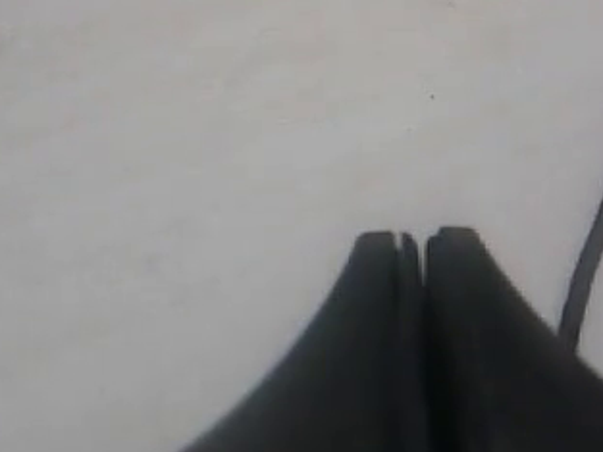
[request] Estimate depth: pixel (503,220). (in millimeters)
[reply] 352
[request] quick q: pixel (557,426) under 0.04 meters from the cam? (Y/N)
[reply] N.
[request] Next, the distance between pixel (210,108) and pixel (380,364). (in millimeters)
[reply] 323
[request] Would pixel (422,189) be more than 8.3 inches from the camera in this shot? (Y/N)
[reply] Y.
